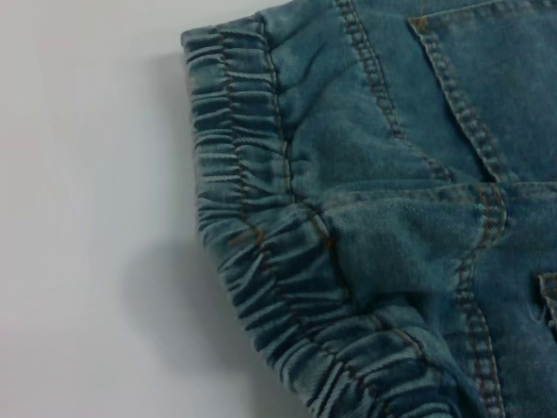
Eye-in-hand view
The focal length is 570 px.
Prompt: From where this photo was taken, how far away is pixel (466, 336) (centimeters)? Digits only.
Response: 26.5

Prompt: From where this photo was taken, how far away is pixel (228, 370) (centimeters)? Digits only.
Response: 24.6

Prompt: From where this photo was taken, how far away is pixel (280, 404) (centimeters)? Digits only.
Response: 24.3

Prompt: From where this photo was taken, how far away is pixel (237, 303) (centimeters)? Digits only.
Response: 24.6

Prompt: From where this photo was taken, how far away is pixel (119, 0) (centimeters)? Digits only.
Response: 32.7

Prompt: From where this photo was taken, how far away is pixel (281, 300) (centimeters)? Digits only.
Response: 24.8

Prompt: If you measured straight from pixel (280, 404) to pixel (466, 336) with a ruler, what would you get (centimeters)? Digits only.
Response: 9.1

